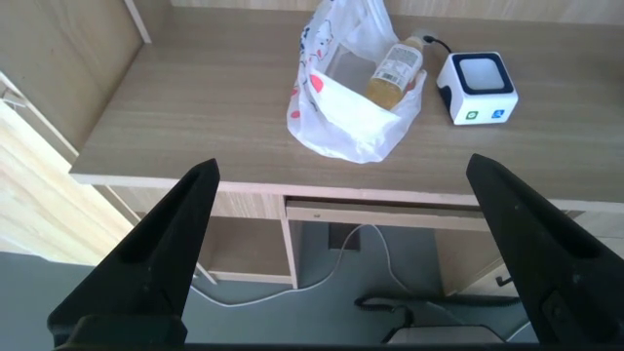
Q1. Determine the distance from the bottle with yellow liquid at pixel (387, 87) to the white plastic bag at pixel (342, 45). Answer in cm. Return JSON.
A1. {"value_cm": 17.1}

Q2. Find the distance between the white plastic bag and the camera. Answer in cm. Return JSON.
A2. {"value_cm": 63.1}

